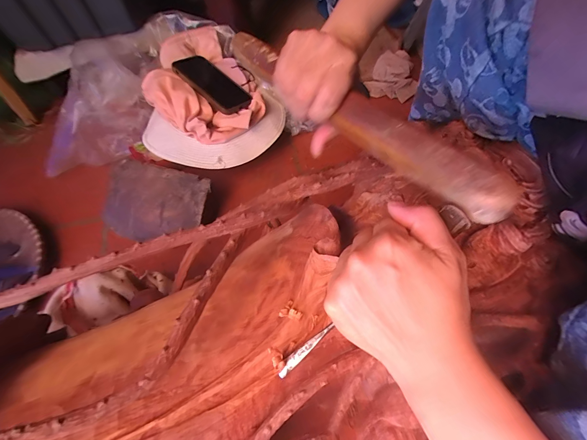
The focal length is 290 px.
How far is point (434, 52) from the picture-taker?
31.9 centimetres

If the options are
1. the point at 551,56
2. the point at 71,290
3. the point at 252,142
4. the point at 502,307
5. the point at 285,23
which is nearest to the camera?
the point at 551,56

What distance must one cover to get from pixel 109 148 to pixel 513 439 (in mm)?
749

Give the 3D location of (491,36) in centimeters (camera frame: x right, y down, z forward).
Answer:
(16.4, -15.3, 24.4)

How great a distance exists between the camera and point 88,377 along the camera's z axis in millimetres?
187

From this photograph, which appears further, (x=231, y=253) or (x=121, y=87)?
(x=121, y=87)

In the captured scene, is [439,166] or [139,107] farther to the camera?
[139,107]

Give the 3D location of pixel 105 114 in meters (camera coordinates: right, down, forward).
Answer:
(-0.381, -0.213, 0.597)

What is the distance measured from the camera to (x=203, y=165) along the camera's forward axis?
547 mm

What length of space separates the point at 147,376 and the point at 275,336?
87 millimetres

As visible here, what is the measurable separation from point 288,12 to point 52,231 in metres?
0.976

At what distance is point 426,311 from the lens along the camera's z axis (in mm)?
169

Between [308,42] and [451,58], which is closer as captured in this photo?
[308,42]

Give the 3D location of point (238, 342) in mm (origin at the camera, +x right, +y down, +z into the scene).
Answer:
(-40, 90, 215)

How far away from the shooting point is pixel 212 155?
55.5cm

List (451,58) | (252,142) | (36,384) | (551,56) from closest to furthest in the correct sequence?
(36,384)
(551,56)
(451,58)
(252,142)

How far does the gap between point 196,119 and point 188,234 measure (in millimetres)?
352

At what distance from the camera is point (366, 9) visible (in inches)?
12.04

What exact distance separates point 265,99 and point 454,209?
0.508 metres

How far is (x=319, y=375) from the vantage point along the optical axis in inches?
8.02

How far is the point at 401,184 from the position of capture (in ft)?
1.038

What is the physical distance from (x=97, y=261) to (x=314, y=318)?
16.7 cm

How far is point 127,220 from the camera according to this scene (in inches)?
21.32
